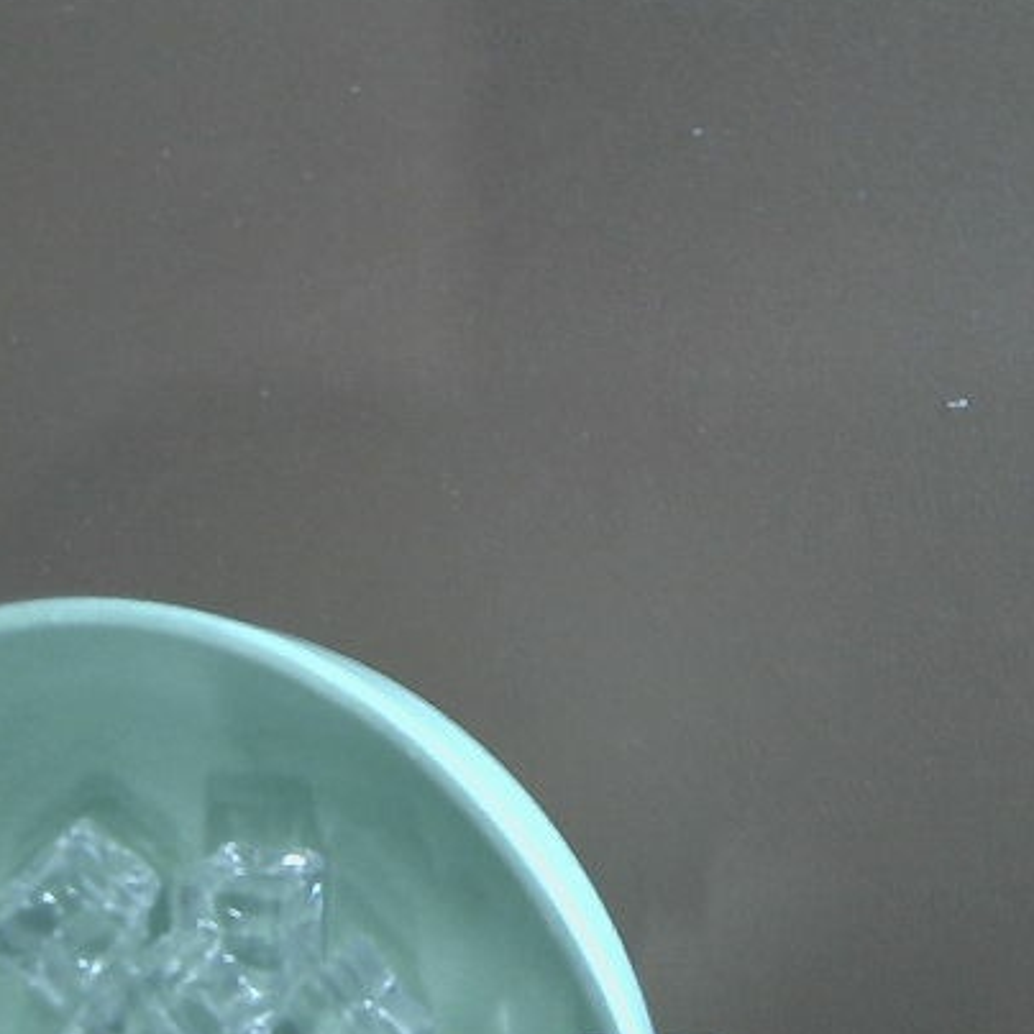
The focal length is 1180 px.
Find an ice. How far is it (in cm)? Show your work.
Position in the image: (75, 907)
Edges: (24, 868), (117, 960)
Size in the image = sqrt((117 - 24)**2 + (960 - 868)**2) = 131 px
Real size ~ 2.0 cm
Distance from the camera = focal length * real size / size in the image = 1180 * 2.0 / 131 = 18.0 cm
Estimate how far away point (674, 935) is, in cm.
19.4
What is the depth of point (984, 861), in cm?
18.6
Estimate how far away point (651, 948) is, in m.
0.195
